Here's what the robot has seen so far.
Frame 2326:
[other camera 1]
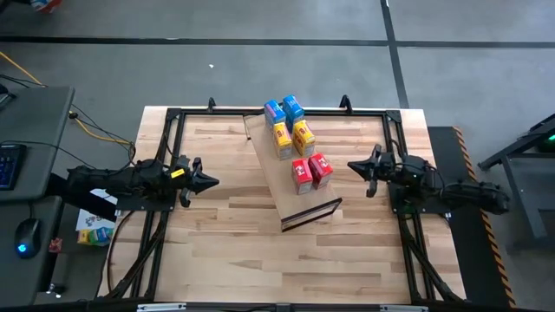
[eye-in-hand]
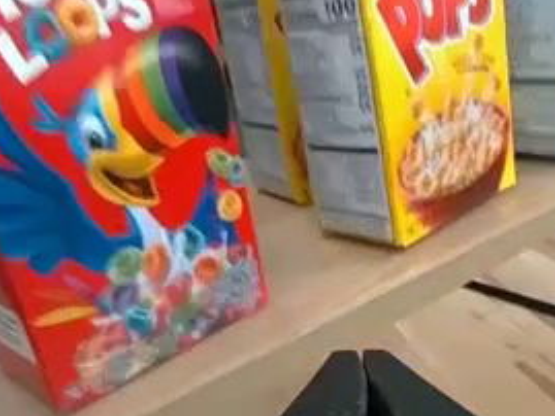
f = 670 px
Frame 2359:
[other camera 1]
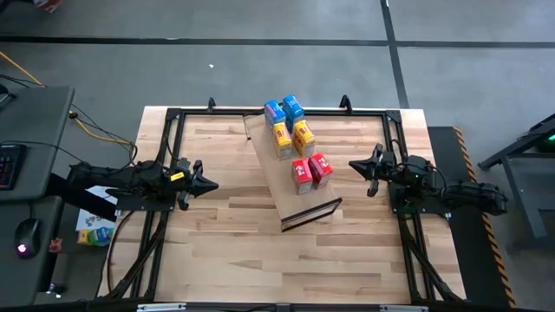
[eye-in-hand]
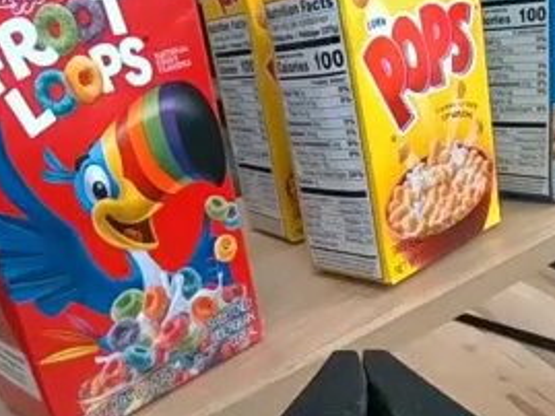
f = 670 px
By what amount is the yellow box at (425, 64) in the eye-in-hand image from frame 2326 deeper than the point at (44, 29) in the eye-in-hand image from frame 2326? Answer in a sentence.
The front-to-back separation from the point at (44, 29) in the eye-in-hand image from frame 2326 back to the yellow box at (425, 64) in the eye-in-hand image from frame 2326 is 68 mm.
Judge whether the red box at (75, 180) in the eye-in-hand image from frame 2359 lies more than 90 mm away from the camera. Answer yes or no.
yes
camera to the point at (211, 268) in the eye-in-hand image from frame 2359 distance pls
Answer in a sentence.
The z-distance from the camera to the point at (211, 268) in the eye-in-hand image from frame 2359 is 198 mm.
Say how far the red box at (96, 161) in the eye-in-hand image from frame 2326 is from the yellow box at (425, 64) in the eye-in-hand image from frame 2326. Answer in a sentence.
The straight-line distance between the red box at (96, 161) in the eye-in-hand image from frame 2326 and the yellow box at (425, 64) in the eye-in-hand image from frame 2326 is 114 mm.
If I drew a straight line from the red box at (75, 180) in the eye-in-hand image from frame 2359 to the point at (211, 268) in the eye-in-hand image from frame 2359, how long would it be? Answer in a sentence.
The point at (211, 268) in the eye-in-hand image from frame 2359 lies at a distance from the red box at (75, 180) in the eye-in-hand image from frame 2359 of about 50 mm.
